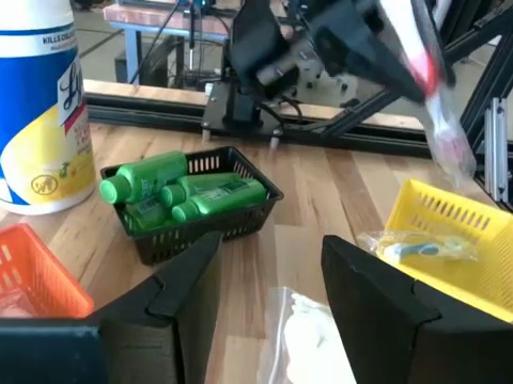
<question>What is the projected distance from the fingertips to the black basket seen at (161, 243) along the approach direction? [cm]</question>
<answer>About 17.7cm.</answer>
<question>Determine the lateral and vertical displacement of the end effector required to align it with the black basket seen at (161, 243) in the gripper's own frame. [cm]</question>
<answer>8.2cm left; 9.0cm down.</answer>
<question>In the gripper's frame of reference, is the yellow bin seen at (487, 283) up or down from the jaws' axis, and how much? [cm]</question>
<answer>13.3cm down.</answer>
